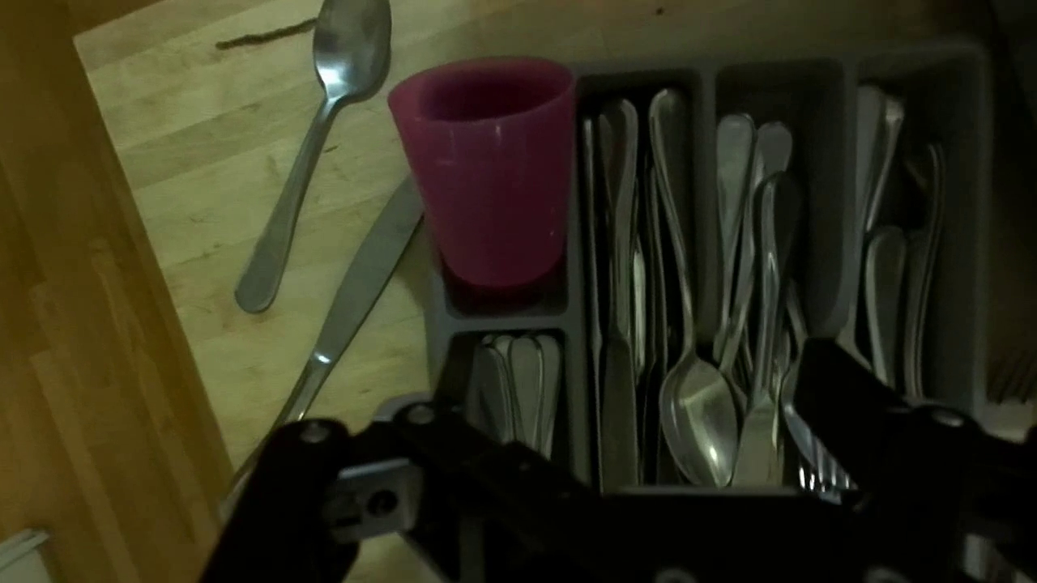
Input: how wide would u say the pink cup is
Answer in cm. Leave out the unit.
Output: 6.3
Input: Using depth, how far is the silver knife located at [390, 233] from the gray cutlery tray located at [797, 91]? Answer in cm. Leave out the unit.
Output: 21.8
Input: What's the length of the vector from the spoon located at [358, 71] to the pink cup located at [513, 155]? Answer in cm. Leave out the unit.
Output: 13.9
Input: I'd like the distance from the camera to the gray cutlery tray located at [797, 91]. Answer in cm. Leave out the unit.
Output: 28.7
